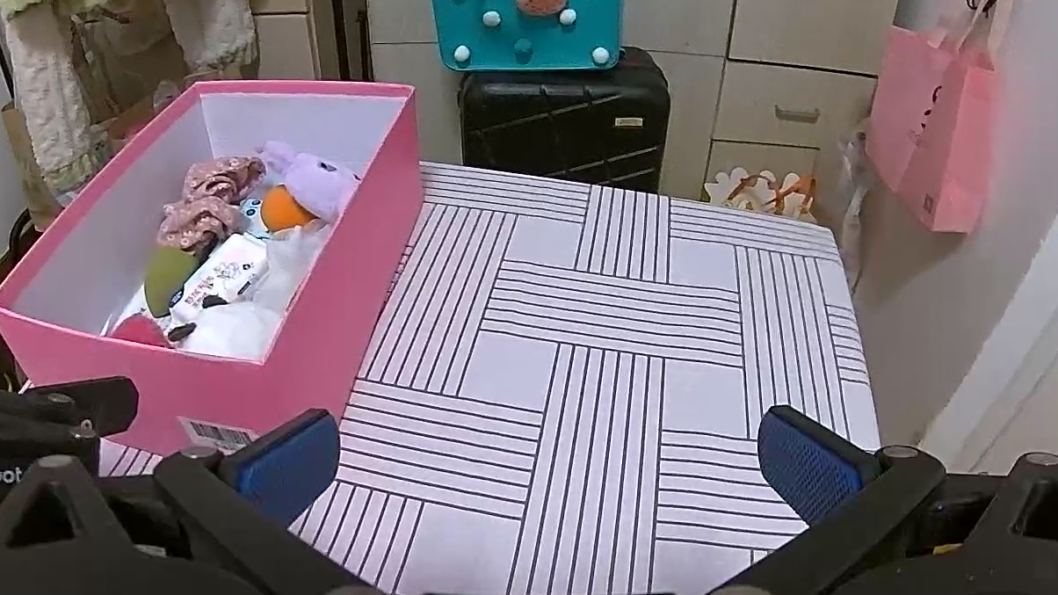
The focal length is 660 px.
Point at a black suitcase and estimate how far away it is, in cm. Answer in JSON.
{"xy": [566, 124], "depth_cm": 104.1}
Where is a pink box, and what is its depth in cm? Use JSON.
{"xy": [311, 326], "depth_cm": 31.3}
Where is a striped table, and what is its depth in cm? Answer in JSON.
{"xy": [627, 326], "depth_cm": 44.0}
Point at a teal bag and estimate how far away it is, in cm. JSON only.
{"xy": [526, 5], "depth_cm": 91.7}
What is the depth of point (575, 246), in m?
0.50
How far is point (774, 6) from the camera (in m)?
1.11
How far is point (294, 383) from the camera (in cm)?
29.6
